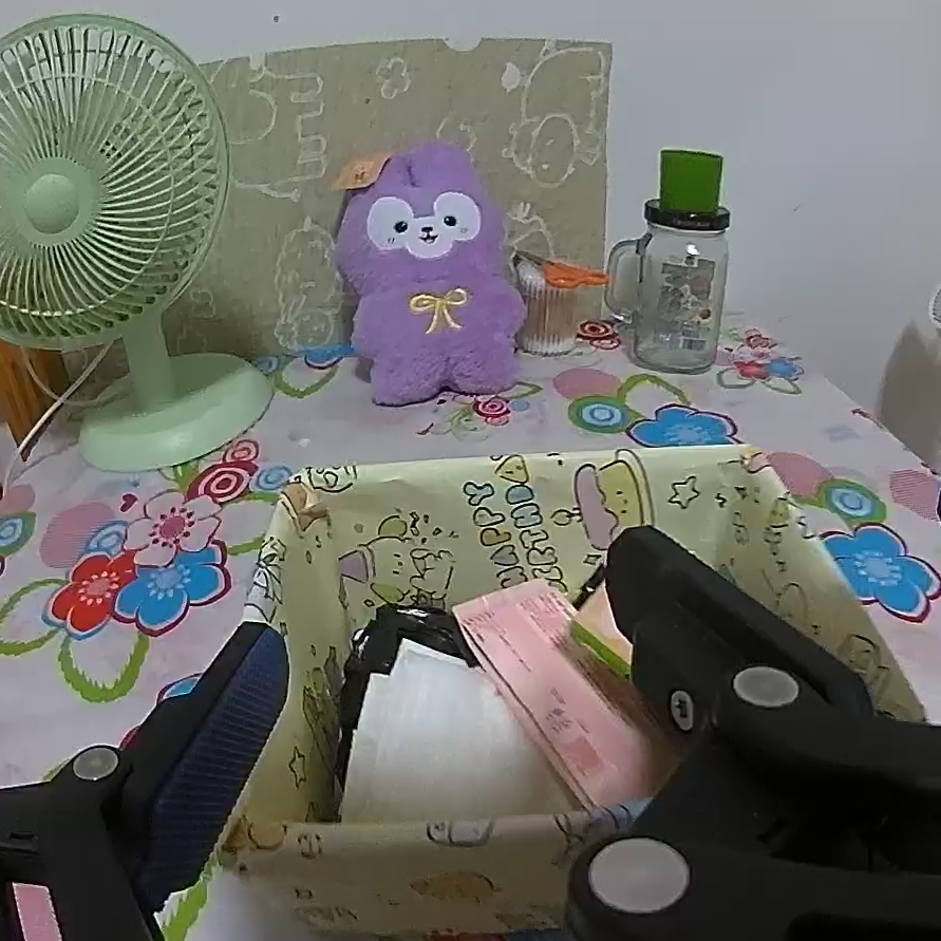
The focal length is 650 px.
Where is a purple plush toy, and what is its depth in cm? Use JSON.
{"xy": [419, 242], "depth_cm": 47.7}
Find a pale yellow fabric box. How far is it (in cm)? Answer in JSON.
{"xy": [444, 533], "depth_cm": 25.4}
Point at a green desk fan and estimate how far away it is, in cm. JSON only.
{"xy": [74, 162], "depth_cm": 27.2}
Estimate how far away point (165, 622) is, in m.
0.302
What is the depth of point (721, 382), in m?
0.528
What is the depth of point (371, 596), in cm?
26.4
